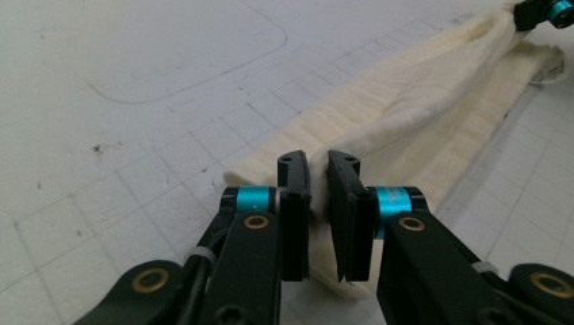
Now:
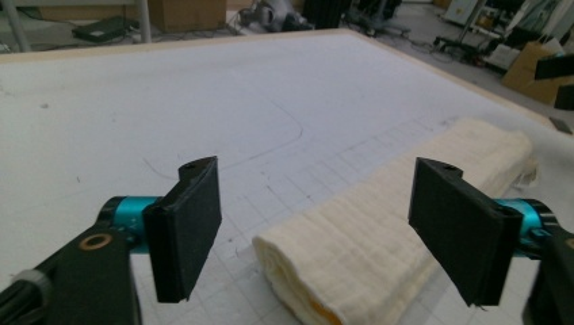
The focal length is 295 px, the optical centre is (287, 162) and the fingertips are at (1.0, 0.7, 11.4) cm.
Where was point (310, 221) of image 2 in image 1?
[292, 140]
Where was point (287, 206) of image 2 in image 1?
[273, 125]
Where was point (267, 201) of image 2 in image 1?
[248, 120]
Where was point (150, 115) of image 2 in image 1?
[92, 29]
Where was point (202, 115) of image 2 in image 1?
[160, 26]
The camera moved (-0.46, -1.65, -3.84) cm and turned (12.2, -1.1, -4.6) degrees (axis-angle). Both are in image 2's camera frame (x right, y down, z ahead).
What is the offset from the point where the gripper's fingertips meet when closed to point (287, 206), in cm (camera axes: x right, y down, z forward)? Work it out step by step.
In image 1: (273, 125)
Lens distortion: small
Corrected for the turn = (273, 125) rotated by (-12.2, 1.1, 4.6) degrees = (279, 187)
Parallax in y = 187 - 206 = -19 px
Pixels from centre = 187 - 162 = 25 px
Depth = (focal length * move down - pixels from centre * move ahead) / parallax = (295 * (-1.65) - 25 * (-3.84)) / (-19) = (-486.75 - (-96)) / (-19) = -390.75 / (-19) = 20.6 cm
Right of the camera = (x - centre x) * depth / focal length = (287 - 287) * 20.6 / 295 = 0.0 cm
Down from the camera = (y - centre y) * depth / focal length = (206 - 162) * 20.6 / 295 = 3.1 cm
Offset = (right, down, depth) - fingertips = (0.0, 3.1, 20.6) - (1.0, 0.7, 11.4) = (-1.0, 2.4, 9.2) cm
Between the fingers? no
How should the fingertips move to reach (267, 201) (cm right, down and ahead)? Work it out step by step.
In image 1: (248, 120)
Lens distortion: small
Corrected for the turn = (248, 120) rotated by (-12.2, 1.1, 4.6) degrees = (255, 180)
Parallax in y = 180 - 201 = -21 px
Pixels from centre = 180 - 162 = 18 px
Depth = (focal length * move down - pixels from centre * move ahead) / parallax = (295 * (-1.65) - 18 * (-3.84)) / (-21) = (-486.75 - (-69.12)) / (-21) = -417.63 / (-21) = 19.9 cm
Right of the camera = (x - centre x) * depth / focal length = (267 - 287) * 19.9 / 295 = -1.3 cm
Down from the camera = (y - centre y) * depth / focal length = (201 - 162) * 19.9 / 295 = 2.6 cm
Offset = (right, down, depth) - fingertips = (-1.3, 2.6, 19.9) - (1.0, 0.7, 11.4) = (-2.3, 1.9, 8.5) cm
Between the fingers? no
